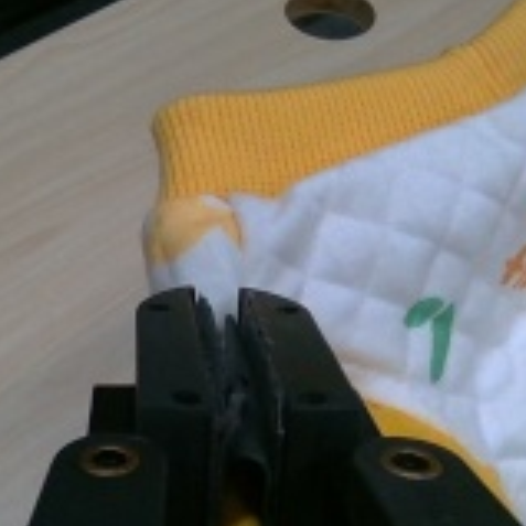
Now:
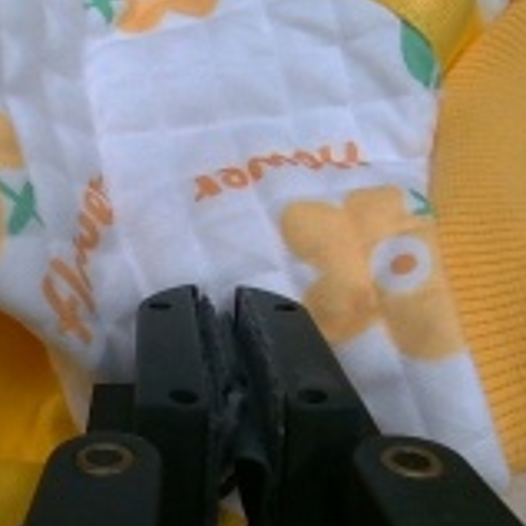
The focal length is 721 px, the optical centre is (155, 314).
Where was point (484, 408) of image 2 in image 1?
out of view
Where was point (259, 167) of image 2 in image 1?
out of view
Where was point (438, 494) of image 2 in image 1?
on the gripper
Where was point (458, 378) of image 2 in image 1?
out of view
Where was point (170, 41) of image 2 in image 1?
out of view
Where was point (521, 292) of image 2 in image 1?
out of view
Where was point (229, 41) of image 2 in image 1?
out of view
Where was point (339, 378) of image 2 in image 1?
on the gripper
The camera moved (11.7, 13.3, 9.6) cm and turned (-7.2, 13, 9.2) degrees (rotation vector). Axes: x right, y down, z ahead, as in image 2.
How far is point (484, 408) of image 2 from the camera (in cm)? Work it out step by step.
In image 1: out of view, so can't triangulate
Depth by eye ≈ 8.9 cm
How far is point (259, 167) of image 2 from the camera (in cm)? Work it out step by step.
In image 1: out of view, so can't triangulate
Depth by eye ≈ 10.5 cm
